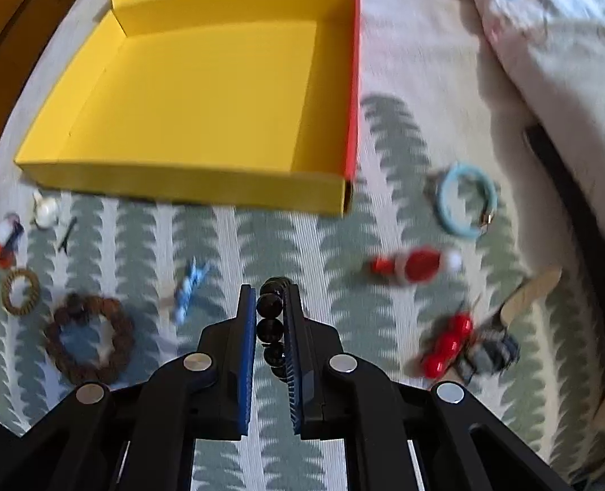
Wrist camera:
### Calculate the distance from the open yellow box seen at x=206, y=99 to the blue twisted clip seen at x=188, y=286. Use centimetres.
Roughly 18.8 cm

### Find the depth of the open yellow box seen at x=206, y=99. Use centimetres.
Roughly 32.1 cm

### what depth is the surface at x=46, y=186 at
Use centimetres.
Roughly 30.8 cm

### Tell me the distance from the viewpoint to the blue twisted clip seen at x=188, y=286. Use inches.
Roughly 10.6 in

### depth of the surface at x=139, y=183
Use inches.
Roughly 10.6 in

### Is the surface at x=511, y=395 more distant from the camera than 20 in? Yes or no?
No

